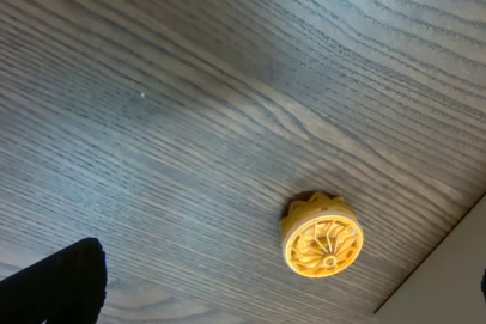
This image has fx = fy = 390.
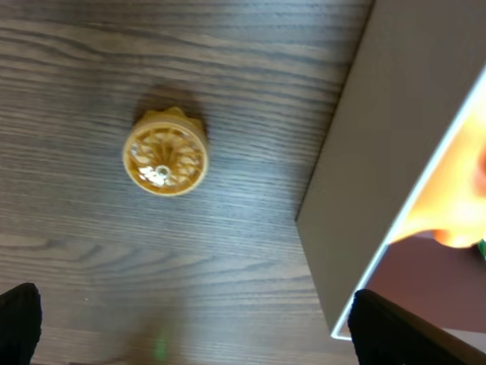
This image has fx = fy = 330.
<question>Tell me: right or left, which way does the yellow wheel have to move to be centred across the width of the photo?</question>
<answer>Right</answer>
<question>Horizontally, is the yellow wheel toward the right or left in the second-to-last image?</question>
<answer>Right</answer>
